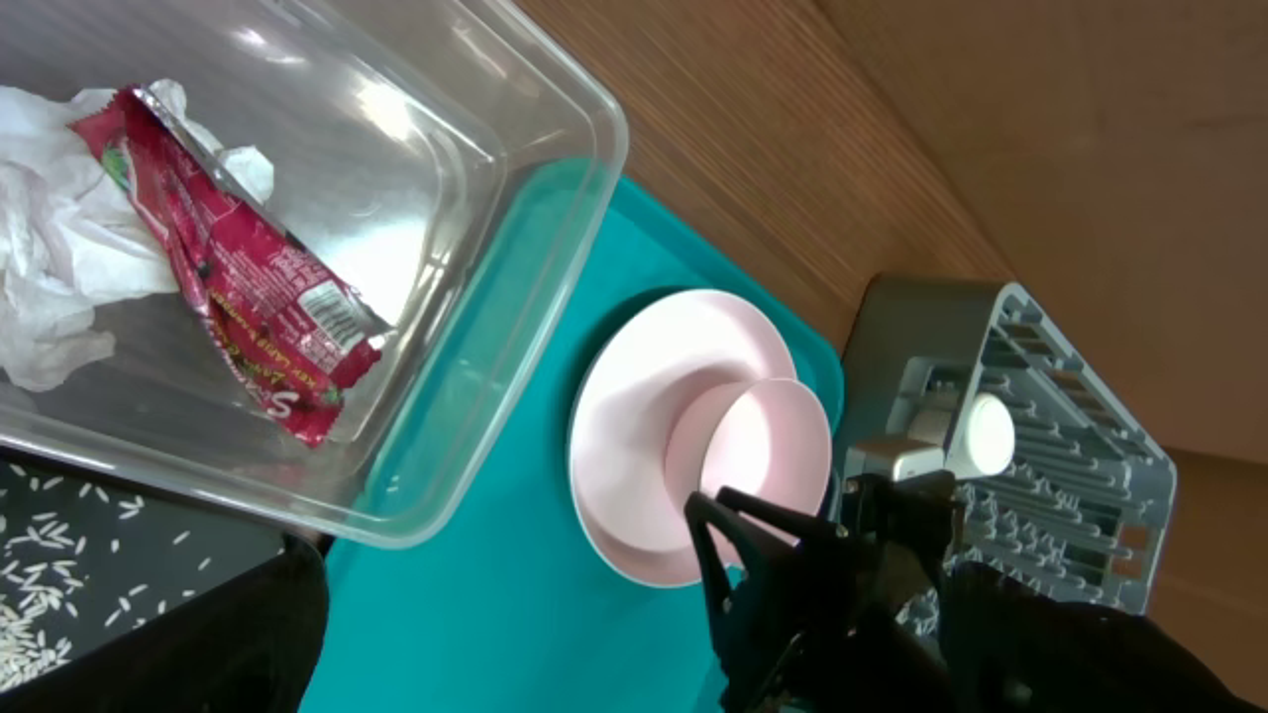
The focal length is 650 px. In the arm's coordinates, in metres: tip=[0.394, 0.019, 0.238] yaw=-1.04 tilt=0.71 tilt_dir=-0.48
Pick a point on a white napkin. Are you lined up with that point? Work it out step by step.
White napkin: pixel (82, 254)
Spot straight below the gripper: (331, 392)
Error right in the picture ≈ -0.078 m
Error up in the picture ≈ 0.054 m
Picture right, in the arm's axes = (cos(yaw), sin(yaw)) = (cos(-1.04), sin(-1.04)) = (0.506, -0.862)
Picture up, in the arm's axes = (-sin(yaw), cos(yaw)) = (0.862, 0.506)
Move = error right × picture right + error up × picture up = -0.078 × (0.506, -0.862) + 0.054 × (0.862, 0.506) = (0.007, 0.095) m
New position = tip + move = (0.394, 0.019) + (0.007, 0.095) = (0.401, 0.114) m
Length of the move = √(0.007² + 0.095²) = 0.095 m
Lined up (within 0.02 m)? 0.095 ≥ 0.02, so no
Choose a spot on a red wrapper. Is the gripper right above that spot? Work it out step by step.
Red wrapper: pixel (280, 309)
Spot straight below the gripper: (331, 392)
Error right in the picture ≈ -0.017 m
Error up in the picture ≈ 0.034 m
Picture right, in the arm's axes = (cos(yaw), sin(yaw)) = (cos(-1.04), sin(-1.04)) = (0.506, -0.862)
Picture up, in the arm's axes = (-sin(yaw), cos(yaw)) = (0.862, 0.506)
Move = error right × picture right + error up × picture up = -0.017 × (0.506, -0.862) + 0.034 × (0.862, 0.506) = (0.021, 0.032) m
New position = tip + move = (0.394, 0.019) + (0.021, 0.032) = (0.415, 0.051) m
Length of the move = √(0.021² + 0.032²) = 0.038 m
Lined up (within 0.02 m)? 0.038 ≥ 0.02, so no
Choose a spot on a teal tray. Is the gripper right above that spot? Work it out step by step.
Teal tray: pixel (490, 622)
Spot straight below the gripper: (331, 392)
Error right in the picture ≈ 0.081 m
Error up in the picture ≈ -0.139 m
Picture right, in the arm's axes = (cos(yaw), sin(yaw)) = (cos(-1.04), sin(-1.04)) = (0.506, -0.862)
Picture up, in the arm's axes = (-sin(yaw), cos(yaw)) = (0.862, 0.506)
Move = error right × picture right + error up × picture up = 0.081 × (0.506, -0.862) + (-0.139) × (0.862, 0.506) = (-0.079, -0.140) m
New position = tip + move = (0.394, 0.019) + (-0.079, -0.140) = (0.315, -0.121) m
Length of the move = √((-0.079)² + (-0.140)²) = 0.161 m
Lined up (within 0.02 m)? 0.161 ≥ 0.02, so no
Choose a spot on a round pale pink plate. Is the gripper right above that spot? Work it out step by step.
Round pale pink plate: pixel (702, 343)
Spot straight below the gripper: (331, 392)
Error right in the picture ≈ 0.224 m
Error up in the picture ≈ 0.011 m
Picture right, in the arm's axes = (cos(yaw), sin(yaw)) = (cos(-1.04), sin(-1.04)) = (0.506, -0.862)
Picture up, in the arm's axes = (-sin(yaw), cos(yaw)) = (0.862, 0.506)
Move = error right × picture right + error up × picture up = 0.224 × (0.506, -0.862) + 0.011 × (0.862, 0.506) = (0.123, -0.188) m
New position = tip + move = (0.394, 0.019) + (0.123, -0.188) = (0.517, -0.169) m
Length of the move = √(0.123² + (-0.188)²) = 0.225 m
Lined up (within 0.02 m)? 0.225 ≥ 0.02, so no
